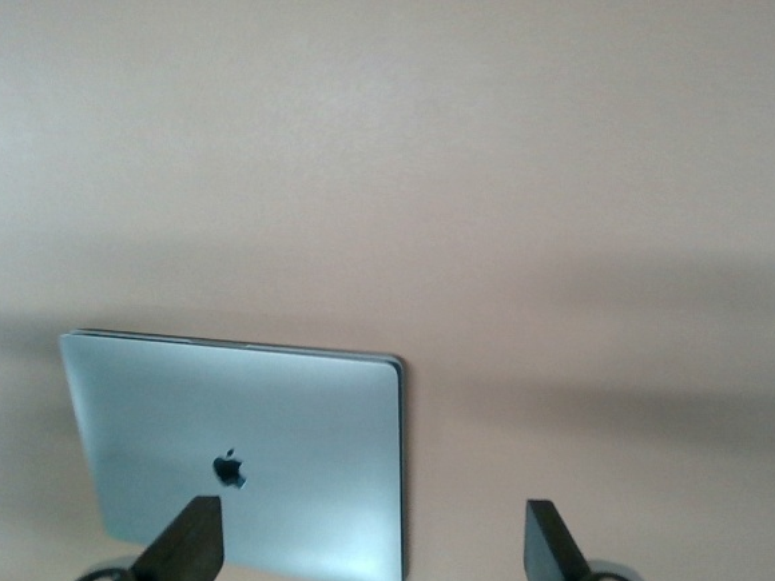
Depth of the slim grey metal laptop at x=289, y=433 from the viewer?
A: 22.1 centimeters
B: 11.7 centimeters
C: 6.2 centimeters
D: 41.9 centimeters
D: 41.9 centimeters

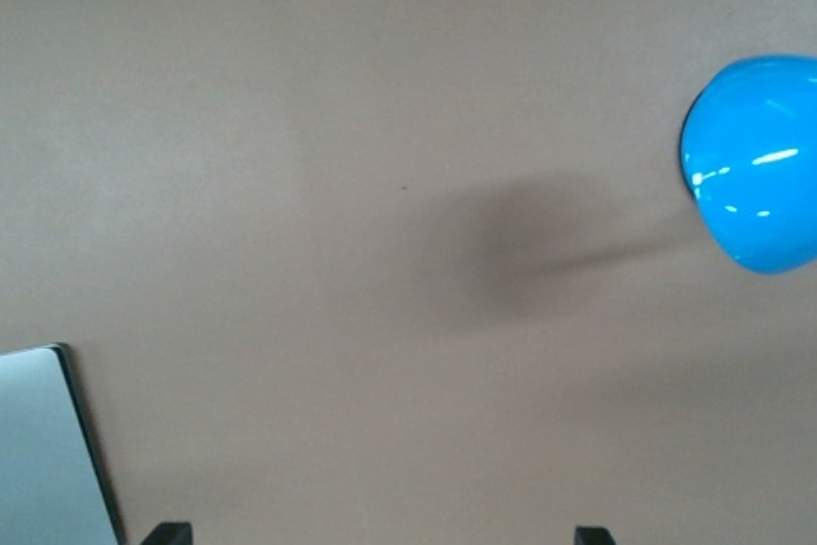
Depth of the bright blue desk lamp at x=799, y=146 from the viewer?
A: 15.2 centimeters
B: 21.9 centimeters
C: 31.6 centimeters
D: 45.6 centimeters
C: 31.6 centimeters

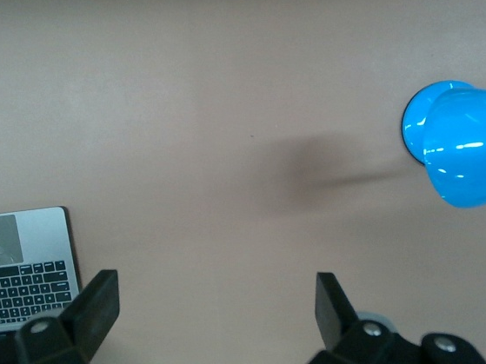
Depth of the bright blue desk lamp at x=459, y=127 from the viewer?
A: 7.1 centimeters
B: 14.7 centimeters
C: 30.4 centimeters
C: 30.4 centimeters

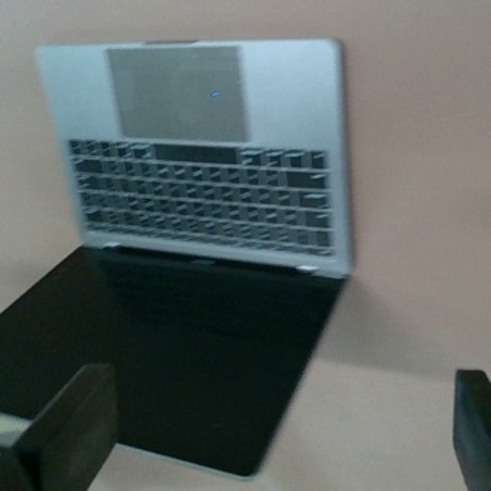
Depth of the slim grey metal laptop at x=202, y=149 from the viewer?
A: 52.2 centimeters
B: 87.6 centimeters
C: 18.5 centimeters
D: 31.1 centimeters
A: 52.2 centimeters

